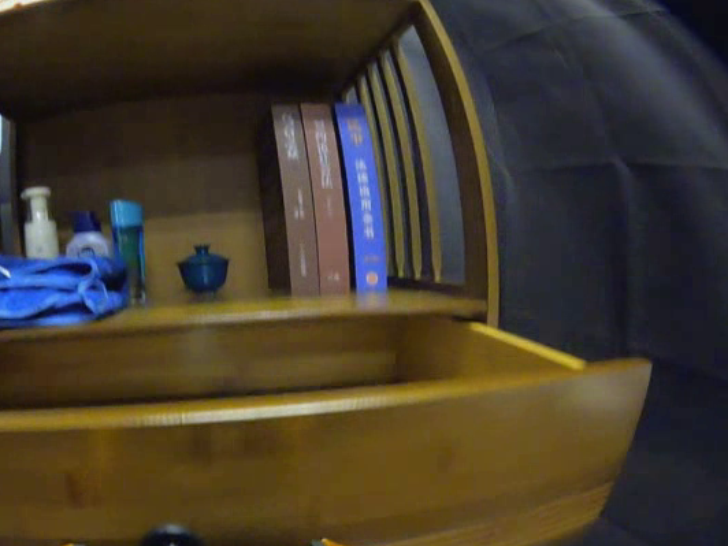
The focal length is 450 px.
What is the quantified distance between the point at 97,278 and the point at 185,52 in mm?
380

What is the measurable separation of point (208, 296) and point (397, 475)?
0.416 m

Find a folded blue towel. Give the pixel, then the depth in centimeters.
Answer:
(18, 292), 29.3 centimeters

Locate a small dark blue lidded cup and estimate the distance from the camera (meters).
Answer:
[203, 267], 0.541 meters

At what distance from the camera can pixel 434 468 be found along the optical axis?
0.178m

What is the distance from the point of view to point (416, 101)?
0.495 m

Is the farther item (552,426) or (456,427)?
(552,426)

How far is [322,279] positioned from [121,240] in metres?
0.252

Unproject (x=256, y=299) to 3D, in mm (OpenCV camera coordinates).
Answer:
(-116, 32, 477)

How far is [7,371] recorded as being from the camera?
32.5cm

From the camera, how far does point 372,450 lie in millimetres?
166

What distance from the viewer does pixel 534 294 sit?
0.986 metres

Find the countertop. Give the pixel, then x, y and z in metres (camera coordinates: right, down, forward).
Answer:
[271, 309], at (-0.075, 0.034, 0.357)

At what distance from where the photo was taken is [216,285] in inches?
22.05

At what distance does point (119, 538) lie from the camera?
0.417 ft

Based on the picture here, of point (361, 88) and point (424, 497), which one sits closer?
point (424, 497)

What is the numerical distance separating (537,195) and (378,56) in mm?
562

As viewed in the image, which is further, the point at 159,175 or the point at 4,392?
the point at 159,175

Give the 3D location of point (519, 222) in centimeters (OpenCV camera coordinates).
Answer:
(37.5, -15.1, 101.9)

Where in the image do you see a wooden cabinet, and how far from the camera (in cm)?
(189, 189), 64.5 cm

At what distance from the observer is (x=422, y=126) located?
49.3 centimetres
